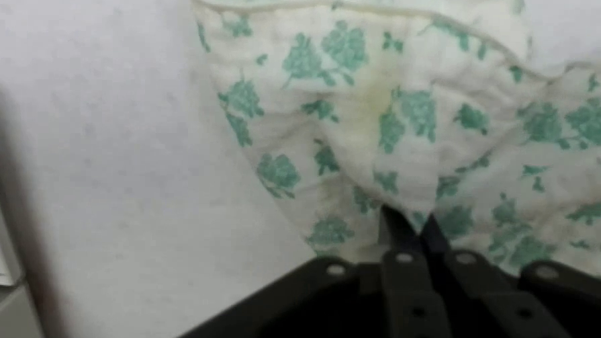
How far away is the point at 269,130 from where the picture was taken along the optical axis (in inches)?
6.18

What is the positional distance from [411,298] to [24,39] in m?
0.176

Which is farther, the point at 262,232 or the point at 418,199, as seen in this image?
the point at 262,232

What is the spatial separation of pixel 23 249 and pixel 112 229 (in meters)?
0.052

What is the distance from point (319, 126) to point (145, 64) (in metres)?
0.077

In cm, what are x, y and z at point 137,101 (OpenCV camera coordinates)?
(-6.3, -2.6, 19.5)

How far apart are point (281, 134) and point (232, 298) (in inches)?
4.10

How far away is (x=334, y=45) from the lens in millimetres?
145

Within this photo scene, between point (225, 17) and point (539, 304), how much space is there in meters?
0.115

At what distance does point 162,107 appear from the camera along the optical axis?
19.5cm

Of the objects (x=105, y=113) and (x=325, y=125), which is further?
(x=105, y=113)

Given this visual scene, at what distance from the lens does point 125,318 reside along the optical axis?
0.249 meters

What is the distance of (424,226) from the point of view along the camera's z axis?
14.7 centimetres

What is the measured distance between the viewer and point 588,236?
0.166 metres

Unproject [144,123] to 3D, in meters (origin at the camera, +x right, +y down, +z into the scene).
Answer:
(-0.062, -0.018, 0.199)

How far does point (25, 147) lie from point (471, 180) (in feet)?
0.596

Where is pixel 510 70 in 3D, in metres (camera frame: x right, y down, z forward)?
(0.063, -0.030, 0.147)

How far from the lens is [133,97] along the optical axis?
0.195 m

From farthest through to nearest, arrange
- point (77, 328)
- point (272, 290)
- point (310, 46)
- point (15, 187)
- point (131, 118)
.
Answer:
point (77, 328), point (15, 187), point (131, 118), point (310, 46), point (272, 290)

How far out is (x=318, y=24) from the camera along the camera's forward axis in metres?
0.145

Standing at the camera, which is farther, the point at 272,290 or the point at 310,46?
the point at 310,46

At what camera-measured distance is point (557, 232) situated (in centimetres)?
16.5

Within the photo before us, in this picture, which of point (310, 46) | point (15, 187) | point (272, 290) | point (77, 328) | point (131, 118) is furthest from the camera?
point (77, 328)
